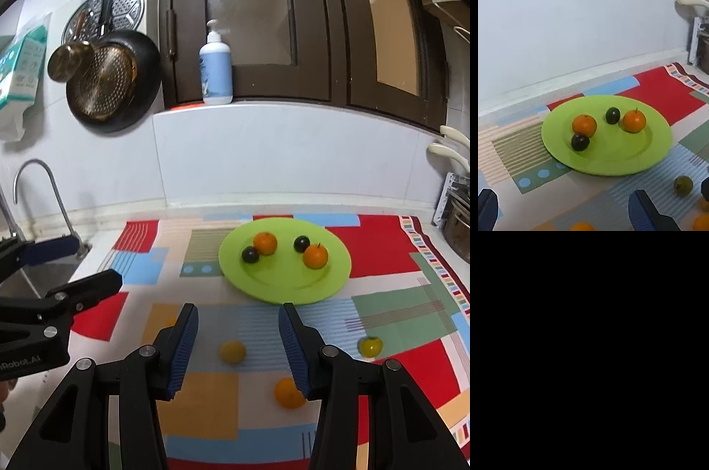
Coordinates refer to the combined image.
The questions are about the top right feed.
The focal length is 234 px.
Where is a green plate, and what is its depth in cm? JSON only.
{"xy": [636, 158], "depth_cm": 33.6}
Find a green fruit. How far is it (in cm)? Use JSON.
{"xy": [682, 185], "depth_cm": 27.1}
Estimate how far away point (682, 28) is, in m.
0.603
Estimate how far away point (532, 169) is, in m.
0.345
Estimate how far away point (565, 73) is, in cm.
47.2
